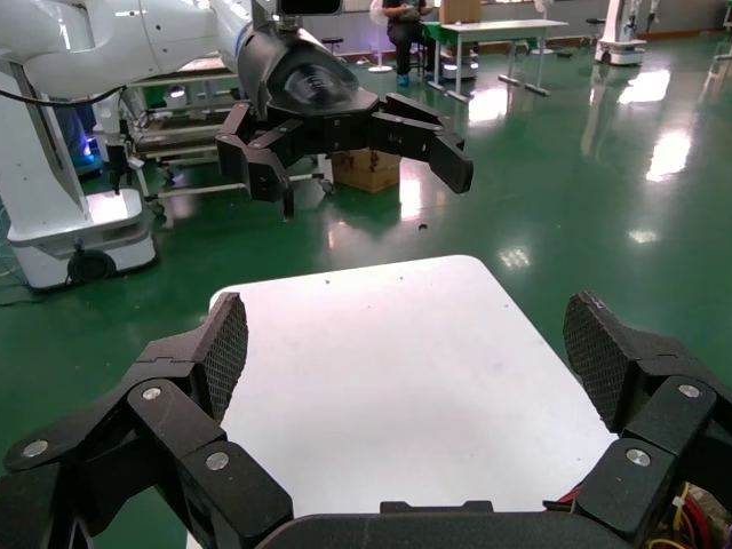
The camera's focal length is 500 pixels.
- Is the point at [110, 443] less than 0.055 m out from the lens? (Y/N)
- N
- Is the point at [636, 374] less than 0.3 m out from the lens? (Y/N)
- Y
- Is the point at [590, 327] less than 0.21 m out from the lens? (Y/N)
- Y
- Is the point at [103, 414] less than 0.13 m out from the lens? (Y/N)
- Y
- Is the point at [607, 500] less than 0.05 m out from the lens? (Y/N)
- N
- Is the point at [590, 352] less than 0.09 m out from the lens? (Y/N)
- N
